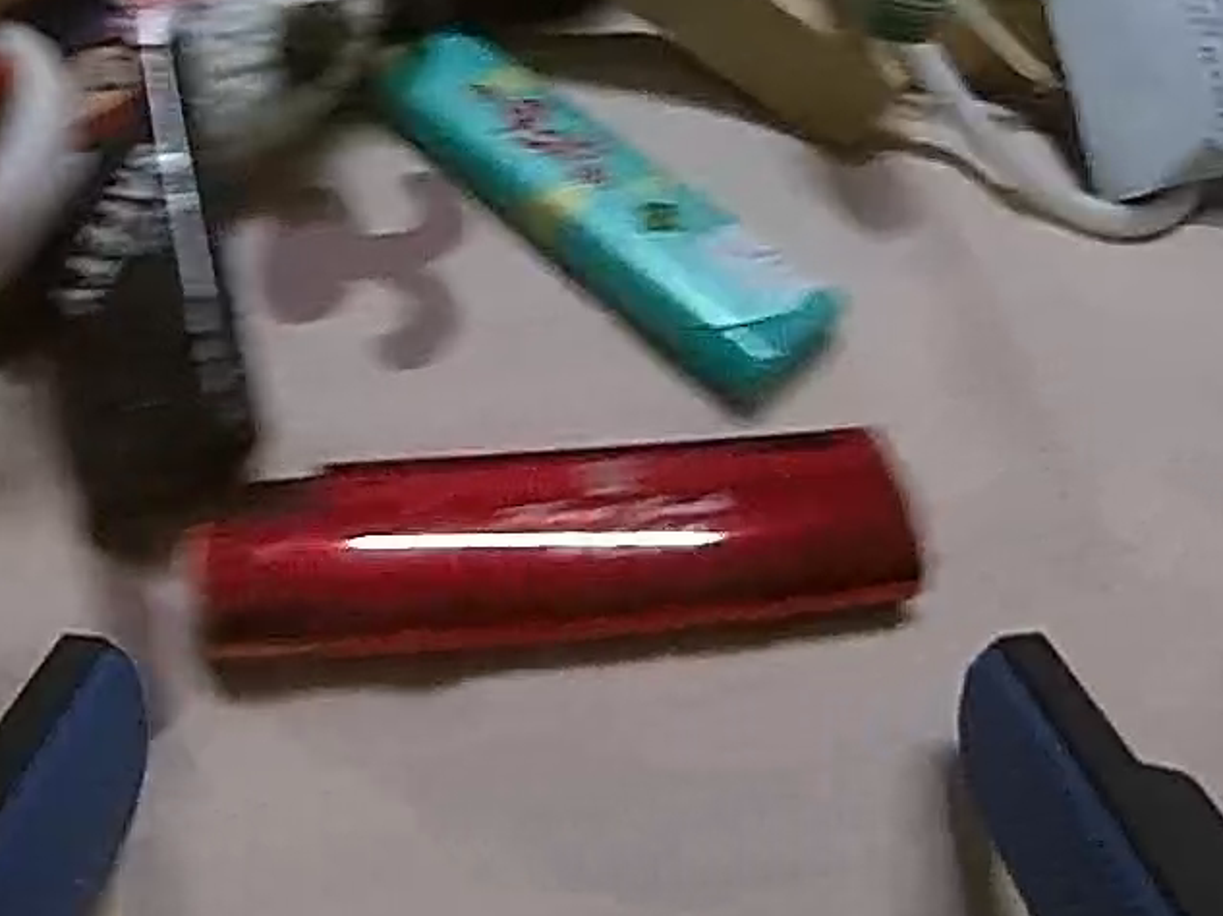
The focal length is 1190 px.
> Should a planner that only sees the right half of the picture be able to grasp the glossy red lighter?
no
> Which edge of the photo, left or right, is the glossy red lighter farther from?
right
